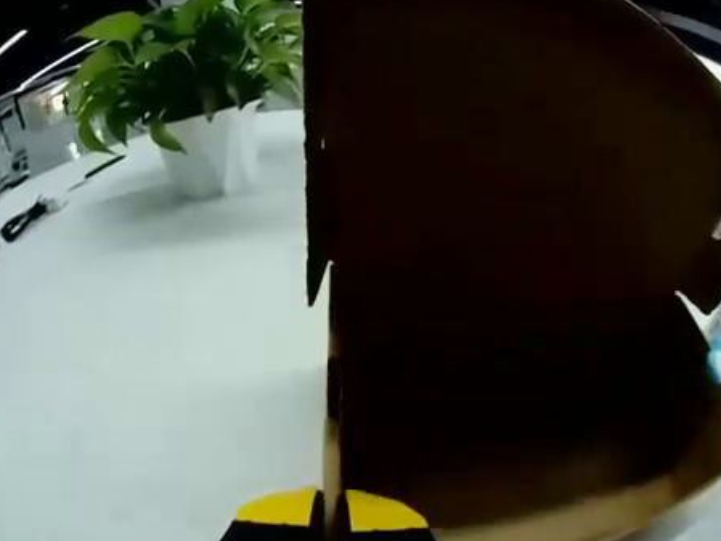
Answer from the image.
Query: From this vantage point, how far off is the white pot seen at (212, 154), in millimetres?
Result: 409 millimetres
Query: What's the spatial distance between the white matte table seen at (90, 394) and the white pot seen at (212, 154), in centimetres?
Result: 33.0 centimetres
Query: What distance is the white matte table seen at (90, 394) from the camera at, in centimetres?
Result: 20.1 centimetres
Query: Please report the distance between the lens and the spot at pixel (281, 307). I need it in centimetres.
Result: 28.5 centimetres
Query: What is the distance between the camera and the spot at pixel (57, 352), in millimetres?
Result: 229 millimetres
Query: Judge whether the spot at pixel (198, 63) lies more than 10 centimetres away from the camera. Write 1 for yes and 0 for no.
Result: 1
